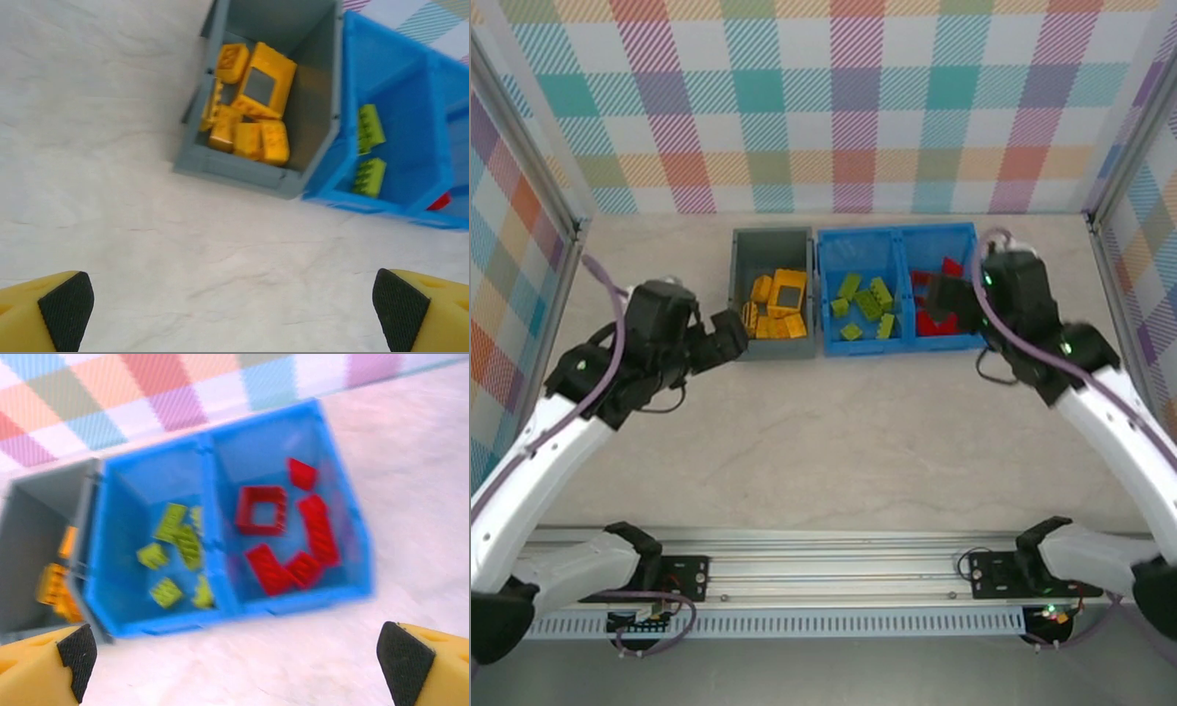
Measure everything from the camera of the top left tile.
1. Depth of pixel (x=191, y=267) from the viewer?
Depth: 33.0 centimeters.
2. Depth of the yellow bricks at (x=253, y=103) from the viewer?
Depth: 37.0 centimeters.
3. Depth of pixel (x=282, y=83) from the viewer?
Depth: 42.0 centimeters.
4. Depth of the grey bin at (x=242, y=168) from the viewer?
Depth: 31.8 centimeters.
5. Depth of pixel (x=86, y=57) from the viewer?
Depth: 34.3 centimeters.
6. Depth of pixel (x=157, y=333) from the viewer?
Depth: 30.2 centimeters.
